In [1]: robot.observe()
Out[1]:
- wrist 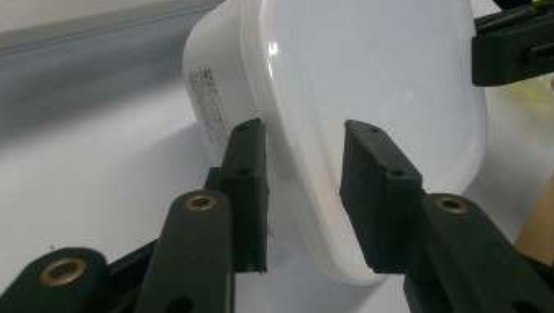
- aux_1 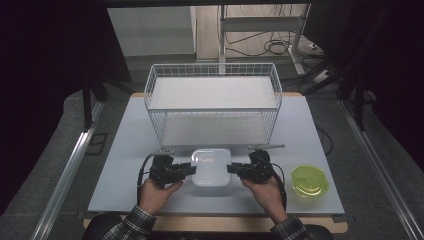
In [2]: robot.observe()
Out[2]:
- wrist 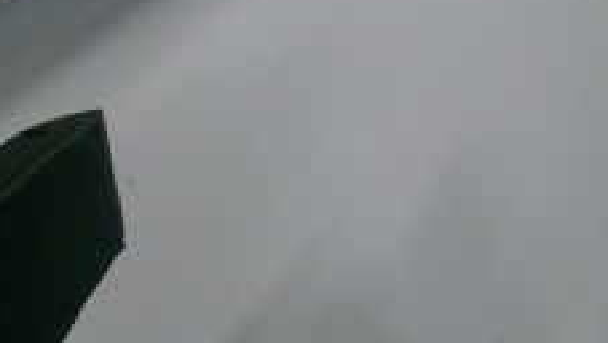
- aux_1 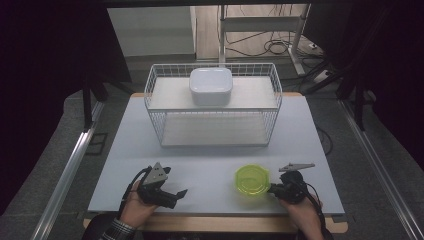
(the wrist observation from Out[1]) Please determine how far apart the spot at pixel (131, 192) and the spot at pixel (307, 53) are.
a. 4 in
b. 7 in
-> a
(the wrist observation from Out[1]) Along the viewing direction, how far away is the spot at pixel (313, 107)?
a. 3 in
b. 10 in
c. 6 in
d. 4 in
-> d
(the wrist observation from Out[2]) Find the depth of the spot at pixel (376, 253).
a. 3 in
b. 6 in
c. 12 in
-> b
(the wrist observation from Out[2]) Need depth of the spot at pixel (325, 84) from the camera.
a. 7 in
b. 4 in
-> a
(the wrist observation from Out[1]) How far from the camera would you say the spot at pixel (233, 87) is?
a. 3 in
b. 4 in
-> b
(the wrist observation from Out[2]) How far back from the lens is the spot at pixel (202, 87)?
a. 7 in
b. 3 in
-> a
